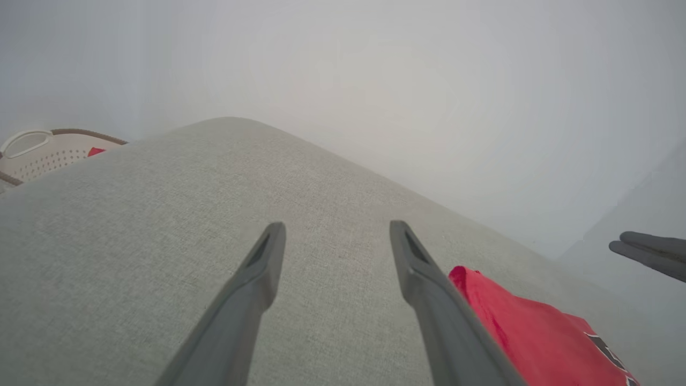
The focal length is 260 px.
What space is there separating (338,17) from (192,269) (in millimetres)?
616

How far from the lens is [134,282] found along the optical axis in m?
0.200

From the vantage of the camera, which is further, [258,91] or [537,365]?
[258,91]

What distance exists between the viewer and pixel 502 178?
2.334ft

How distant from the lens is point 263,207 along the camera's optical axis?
0.996 feet

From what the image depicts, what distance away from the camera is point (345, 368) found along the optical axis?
0.202 m

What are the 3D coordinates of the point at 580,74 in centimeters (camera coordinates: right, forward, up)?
(54.4, 57.4, 25.3)

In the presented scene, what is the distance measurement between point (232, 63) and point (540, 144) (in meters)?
0.826

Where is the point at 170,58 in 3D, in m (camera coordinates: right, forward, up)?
(-0.475, 0.714, 0.354)

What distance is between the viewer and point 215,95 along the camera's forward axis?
74.0cm

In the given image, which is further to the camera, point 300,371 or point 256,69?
point 256,69

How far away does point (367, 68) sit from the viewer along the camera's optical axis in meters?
0.646

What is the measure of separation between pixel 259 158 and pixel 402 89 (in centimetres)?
42.5

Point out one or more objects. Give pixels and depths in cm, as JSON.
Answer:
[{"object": "garment", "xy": [525, 327], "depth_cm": 24.7}]

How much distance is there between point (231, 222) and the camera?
272mm

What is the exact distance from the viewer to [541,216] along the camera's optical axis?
74.0cm

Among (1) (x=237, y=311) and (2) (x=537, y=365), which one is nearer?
(1) (x=237, y=311)

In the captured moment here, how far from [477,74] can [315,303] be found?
630 millimetres
